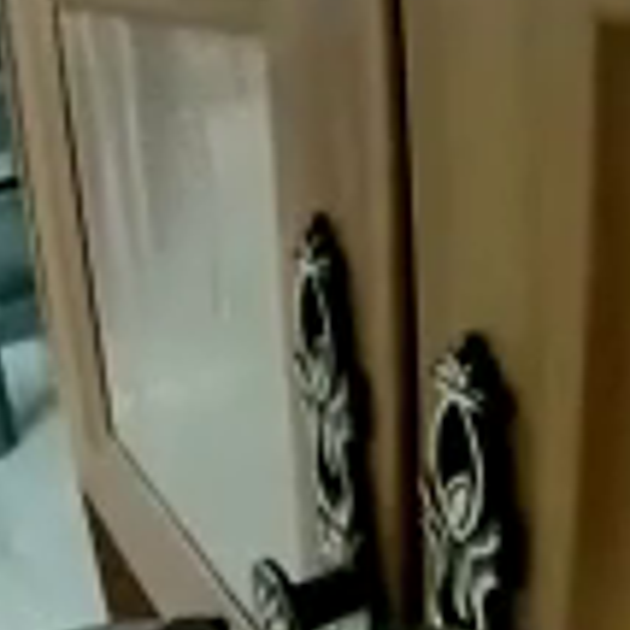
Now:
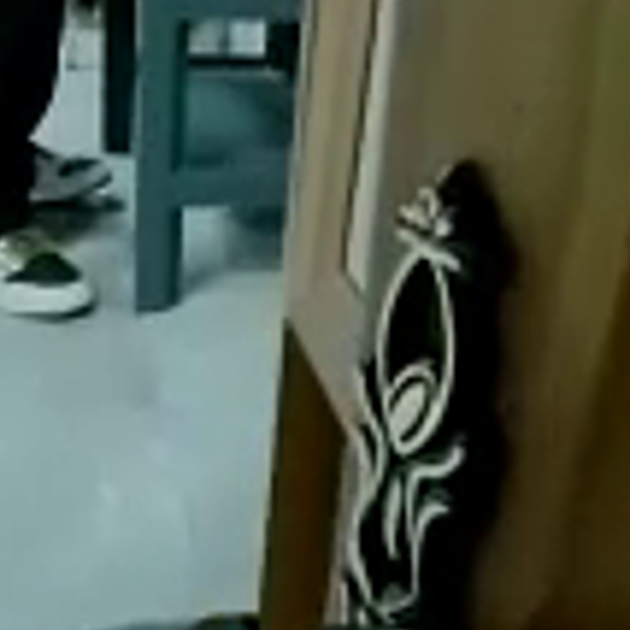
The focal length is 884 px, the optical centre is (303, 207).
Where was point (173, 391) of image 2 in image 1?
[25, 539]
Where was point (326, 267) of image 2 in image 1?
[98, 432]
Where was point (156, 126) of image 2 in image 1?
out of view
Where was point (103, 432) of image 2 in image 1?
out of view
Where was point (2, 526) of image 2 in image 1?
out of view
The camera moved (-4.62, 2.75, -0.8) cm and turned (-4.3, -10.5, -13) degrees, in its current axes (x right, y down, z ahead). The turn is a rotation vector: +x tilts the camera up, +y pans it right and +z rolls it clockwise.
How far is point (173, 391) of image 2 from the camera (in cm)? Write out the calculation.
Same point in image 1: (25, 539)
Lens distortion: too large to triangulate
Estimated depth: about 105.5 cm
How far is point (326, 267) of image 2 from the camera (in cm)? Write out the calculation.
Same point in image 1: (98, 432)
Lens distortion: too large to triangulate
Estimated depth: about 39.7 cm
